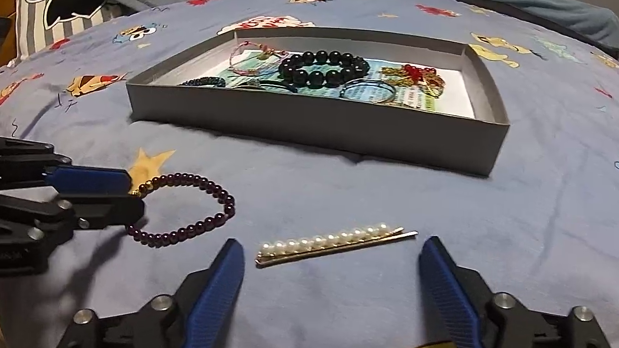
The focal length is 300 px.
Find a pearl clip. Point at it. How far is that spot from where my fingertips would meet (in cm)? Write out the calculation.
Where the fingertips would meet: at (332, 249), depth ≈ 12.9 cm
Pearl clip: at (334, 243), depth ≈ 12.3 cm
Forward = object depth - fingertip depth = 12.3 - 12.9 = -0.6 cm
Right of the fingertips ≈ 0.1 cm
Down from the fingertips ≈ -0.5 cm
Total distance = sqrt(forward^2 + right^2 + down^2) = sqrt((-0.6)^2 + 0.1^2 + (-0.5)^2) = 0.8 cm
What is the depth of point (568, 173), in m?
0.163
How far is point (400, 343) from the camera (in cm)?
9.5
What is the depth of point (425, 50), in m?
0.298
